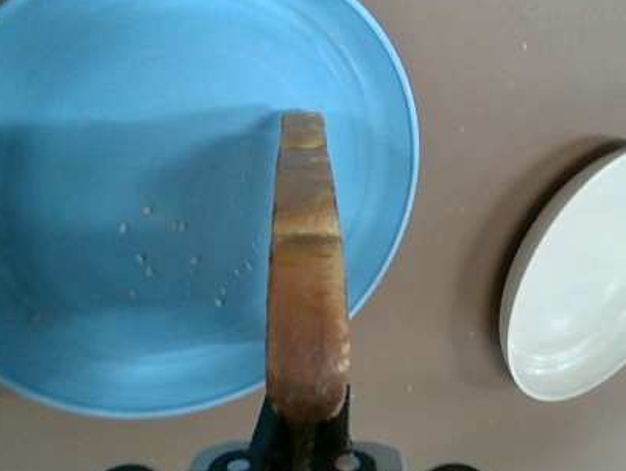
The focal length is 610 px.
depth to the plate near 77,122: 0.22 meters
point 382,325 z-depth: 0.36 meters
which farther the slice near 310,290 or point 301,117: point 301,117
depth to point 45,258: 0.24 meters
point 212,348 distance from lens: 0.29 meters
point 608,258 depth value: 0.45 meters
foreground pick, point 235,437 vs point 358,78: point 358,78
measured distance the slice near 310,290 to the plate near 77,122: 0.14 meters
